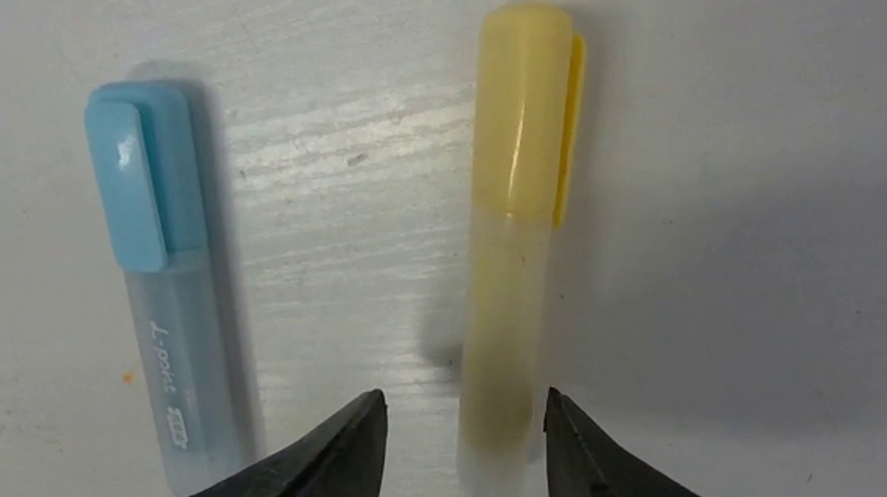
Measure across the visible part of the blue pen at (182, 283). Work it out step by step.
Physical size ≈ 2.2 cm
Edges: (130, 294), (211, 277)
Size in pixels = √((211 - 130)² + (294 - 277)²) = 83 px
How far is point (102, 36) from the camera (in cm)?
15.3
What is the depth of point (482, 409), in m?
0.150
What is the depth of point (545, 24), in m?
0.117
